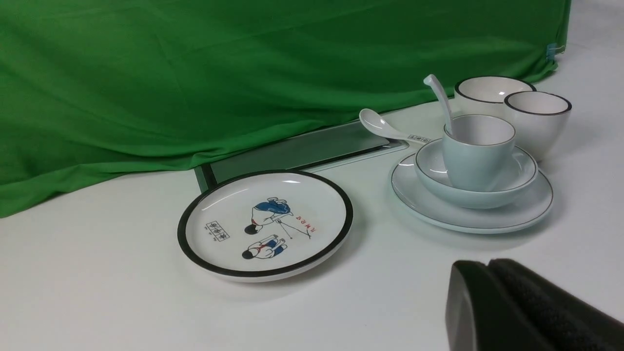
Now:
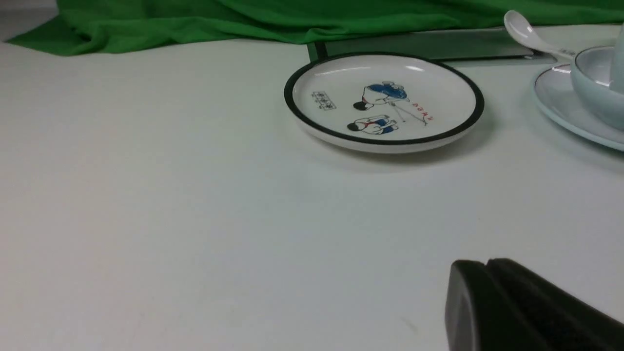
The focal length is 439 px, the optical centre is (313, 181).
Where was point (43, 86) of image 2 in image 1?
out of view
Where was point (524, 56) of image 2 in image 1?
[383, 146]
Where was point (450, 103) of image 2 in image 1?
[327, 210]
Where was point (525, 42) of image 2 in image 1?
[380, 133]
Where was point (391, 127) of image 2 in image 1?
[281, 247]
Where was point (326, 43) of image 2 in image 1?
[212, 164]
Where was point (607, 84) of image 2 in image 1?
[445, 171]
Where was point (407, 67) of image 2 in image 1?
[284, 181]
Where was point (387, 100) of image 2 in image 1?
[274, 217]
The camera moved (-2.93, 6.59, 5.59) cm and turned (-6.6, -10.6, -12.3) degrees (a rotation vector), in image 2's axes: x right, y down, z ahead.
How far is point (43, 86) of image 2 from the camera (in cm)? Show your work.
Match in image 1: out of view, so can't triangulate
Depth by eye ≈ 47.6 cm
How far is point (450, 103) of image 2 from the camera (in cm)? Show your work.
Match in image 1: (327, 210)
Lens distortion: small
With the camera's turn undone = (327, 210) rotated by (6.6, 10.6, 12.3) degrees = (408, 171)
Parallax in y = 171 − 103 = 68 px
Pixels from centre = 171 − 181 = -10 px
Depth = (focal length × move down − pixels from centre × move ahead) ÷ parallax = (439 × 6.59 − (-10) × 5.59) ÷ 68 = (2893.01 − (-55.9)) ÷ 68 = 2948.91 ÷ 68 = 43.4 cm
